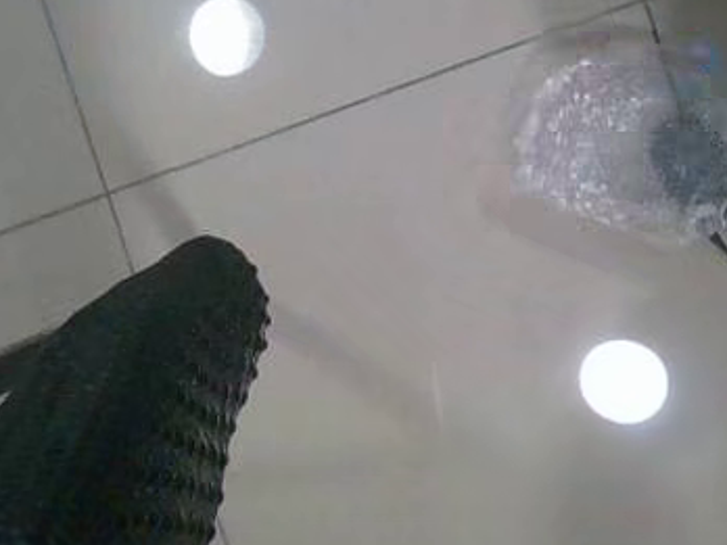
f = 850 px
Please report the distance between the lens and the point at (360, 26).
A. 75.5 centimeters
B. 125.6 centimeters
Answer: A
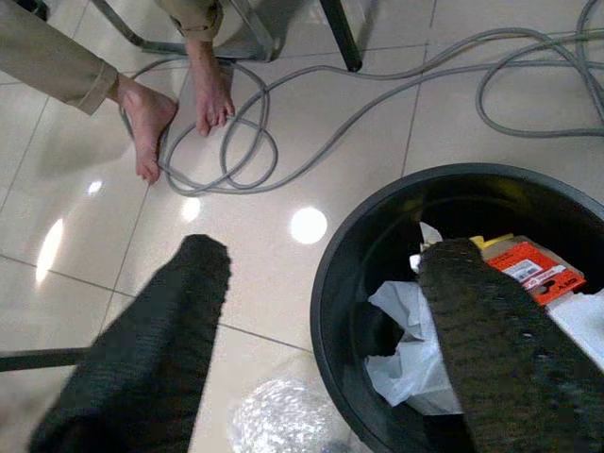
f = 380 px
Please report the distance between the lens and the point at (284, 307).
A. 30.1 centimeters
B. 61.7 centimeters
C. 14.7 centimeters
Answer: B
